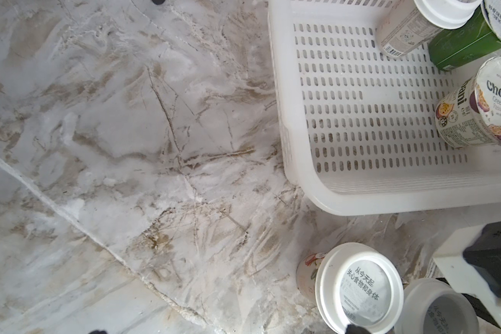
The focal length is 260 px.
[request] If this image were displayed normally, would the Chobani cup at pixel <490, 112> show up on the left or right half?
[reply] right
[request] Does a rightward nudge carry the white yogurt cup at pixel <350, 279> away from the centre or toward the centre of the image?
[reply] away from the centre
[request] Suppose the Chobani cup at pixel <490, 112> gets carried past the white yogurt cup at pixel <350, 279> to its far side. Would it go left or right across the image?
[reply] left
